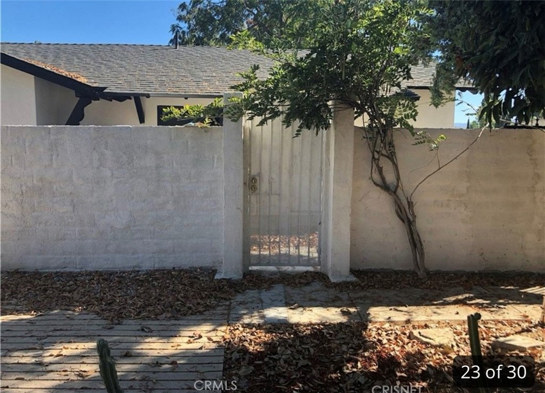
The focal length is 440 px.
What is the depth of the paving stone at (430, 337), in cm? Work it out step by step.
Opposite edges: (412, 335), (454, 336)
Physical size: about 35.7 cm
Size in pixels = sqrt((454 - 412)^2 + (336 - 335)^2) = 42 px
Depth = focal length * physical size / size in pixels = 440 * 35.7 / 42 = 374.0 cm
